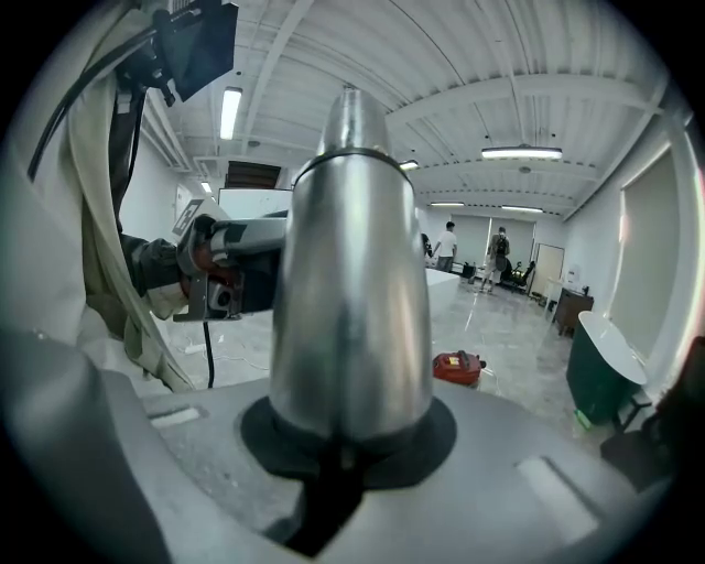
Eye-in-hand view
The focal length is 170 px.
The distance from the camera to the spot at (214, 355) is 115 centimeters.
